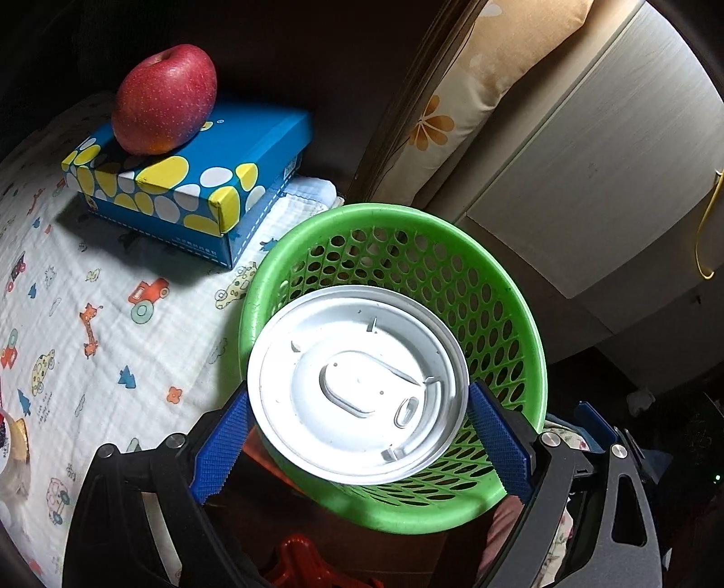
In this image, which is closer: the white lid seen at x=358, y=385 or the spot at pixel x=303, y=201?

The white lid seen at x=358, y=385 is closest.

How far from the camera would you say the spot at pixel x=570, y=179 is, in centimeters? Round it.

It's about 35 centimeters away.

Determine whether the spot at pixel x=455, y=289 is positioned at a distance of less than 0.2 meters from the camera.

no

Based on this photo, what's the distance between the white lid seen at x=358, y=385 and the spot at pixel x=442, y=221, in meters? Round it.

approx 0.20 meters

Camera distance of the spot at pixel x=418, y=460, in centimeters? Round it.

It's 10 centimeters away.

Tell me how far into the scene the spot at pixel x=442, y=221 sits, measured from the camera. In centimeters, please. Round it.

Estimated at 26 centimeters.

